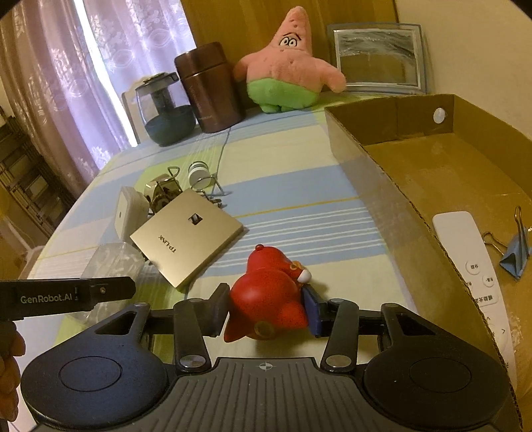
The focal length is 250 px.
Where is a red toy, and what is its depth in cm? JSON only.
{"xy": [266, 306], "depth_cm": 11.5}
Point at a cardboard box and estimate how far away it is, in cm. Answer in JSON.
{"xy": [412, 168], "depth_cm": 24.1}
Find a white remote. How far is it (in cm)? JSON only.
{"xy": [457, 231], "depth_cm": 14.4}
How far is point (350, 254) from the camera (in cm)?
19.0
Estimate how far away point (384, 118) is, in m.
0.272
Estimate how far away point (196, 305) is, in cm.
9.9
